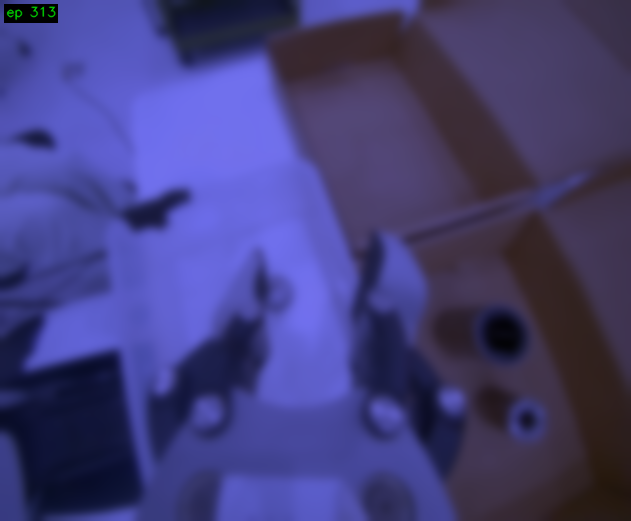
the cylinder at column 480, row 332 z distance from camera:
18.8 centimetres
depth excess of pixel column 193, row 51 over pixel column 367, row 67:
84.5 centimetres
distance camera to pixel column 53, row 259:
46.0 centimetres
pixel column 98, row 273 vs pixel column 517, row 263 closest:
Pixel column 517, row 263
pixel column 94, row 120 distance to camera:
108.2 centimetres
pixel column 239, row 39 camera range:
119.5 centimetres
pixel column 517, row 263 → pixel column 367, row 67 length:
35.2 centimetres
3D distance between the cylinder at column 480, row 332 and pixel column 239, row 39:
162.5 centimetres
